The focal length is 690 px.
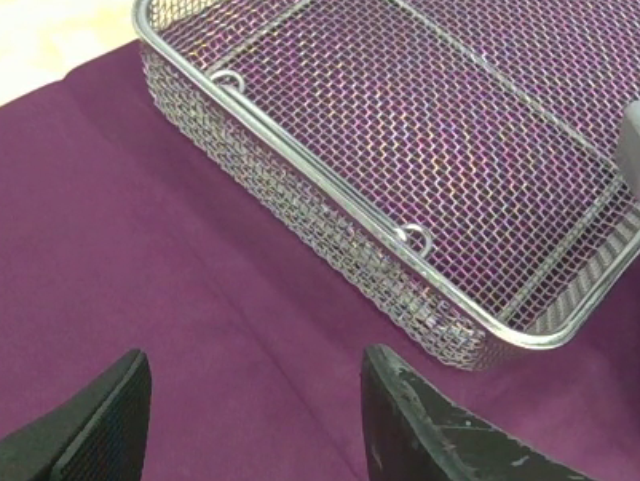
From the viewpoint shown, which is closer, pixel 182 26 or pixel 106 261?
pixel 106 261

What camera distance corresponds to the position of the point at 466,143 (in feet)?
1.33

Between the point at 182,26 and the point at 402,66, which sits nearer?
the point at 182,26

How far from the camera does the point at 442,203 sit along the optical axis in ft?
1.25

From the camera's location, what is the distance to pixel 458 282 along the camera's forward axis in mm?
362

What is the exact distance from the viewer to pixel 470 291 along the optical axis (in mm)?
360

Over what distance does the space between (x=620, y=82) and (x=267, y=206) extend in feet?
0.79

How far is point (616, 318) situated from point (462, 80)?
6.37 inches

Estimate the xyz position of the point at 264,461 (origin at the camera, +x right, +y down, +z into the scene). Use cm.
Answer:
(-2.6, 9.9, 30.4)

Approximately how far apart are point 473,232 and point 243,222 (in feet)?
0.40

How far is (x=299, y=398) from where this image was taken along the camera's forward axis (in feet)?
1.05

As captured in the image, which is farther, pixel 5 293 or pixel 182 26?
pixel 182 26

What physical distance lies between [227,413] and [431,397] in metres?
0.21

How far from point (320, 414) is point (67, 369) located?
0.12 metres

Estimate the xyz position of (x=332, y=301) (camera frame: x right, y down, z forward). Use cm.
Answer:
(0.5, 3.1, 34.6)

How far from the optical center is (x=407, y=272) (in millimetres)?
290

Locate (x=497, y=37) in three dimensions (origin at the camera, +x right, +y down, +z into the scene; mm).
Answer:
(109, -126, 447)

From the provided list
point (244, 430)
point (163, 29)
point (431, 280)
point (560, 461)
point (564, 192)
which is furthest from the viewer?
point (564, 192)

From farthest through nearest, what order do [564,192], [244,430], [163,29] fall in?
[564,192]
[163,29]
[244,430]

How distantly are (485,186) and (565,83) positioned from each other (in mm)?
100

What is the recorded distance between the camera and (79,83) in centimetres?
37.8

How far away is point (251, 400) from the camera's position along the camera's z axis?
0.32m

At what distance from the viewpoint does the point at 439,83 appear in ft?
1.39
